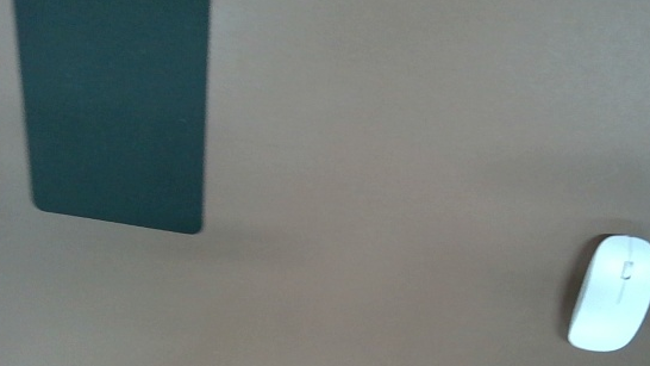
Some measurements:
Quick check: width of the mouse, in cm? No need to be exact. 6 cm.
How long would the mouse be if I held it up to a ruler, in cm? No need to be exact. 11 cm.
